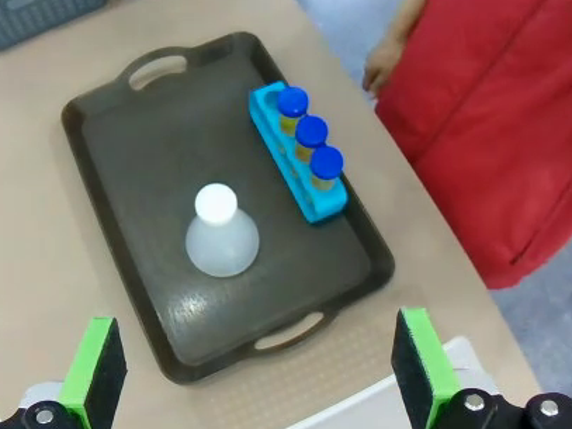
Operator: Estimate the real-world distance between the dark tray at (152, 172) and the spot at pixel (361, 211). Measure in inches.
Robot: The distance separating the dark tray at (152, 172) and the spot at pixel (361, 211) is roughly 10 in.
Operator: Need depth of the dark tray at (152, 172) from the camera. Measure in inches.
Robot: Along the camera's viewing axis, the dark tray at (152, 172) is 24 in out.
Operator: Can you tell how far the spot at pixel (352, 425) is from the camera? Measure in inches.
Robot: The spot at pixel (352, 425) appears at a camera distance of 21 in.
